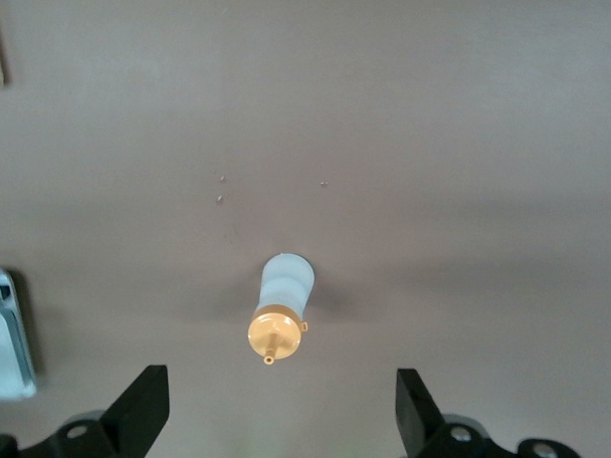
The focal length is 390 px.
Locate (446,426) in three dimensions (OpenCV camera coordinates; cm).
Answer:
(4.0, 5.6, 10.9)

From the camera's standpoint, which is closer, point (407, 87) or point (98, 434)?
point (98, 434)

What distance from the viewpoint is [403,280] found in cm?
53.0

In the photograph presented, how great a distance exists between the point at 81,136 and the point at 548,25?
57.6cm

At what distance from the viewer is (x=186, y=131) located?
490mm

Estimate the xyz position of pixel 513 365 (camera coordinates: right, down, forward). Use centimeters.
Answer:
(30.3, 19.9, 55.7)

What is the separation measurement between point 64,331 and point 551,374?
72.4 cm

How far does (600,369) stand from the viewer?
0.552m

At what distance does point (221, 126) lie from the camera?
486 mm

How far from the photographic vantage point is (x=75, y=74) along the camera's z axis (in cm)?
47.9

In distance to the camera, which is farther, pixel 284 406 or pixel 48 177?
pixel 284 406

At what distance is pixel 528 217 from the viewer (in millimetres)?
498

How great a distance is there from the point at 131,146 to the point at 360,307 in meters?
0.372

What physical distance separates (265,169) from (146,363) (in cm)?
35.0

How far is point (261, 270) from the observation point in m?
0.536

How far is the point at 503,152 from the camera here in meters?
0.477

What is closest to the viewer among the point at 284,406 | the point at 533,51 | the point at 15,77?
the point at 533,51

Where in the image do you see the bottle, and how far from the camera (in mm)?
(280, 311), 385 mm
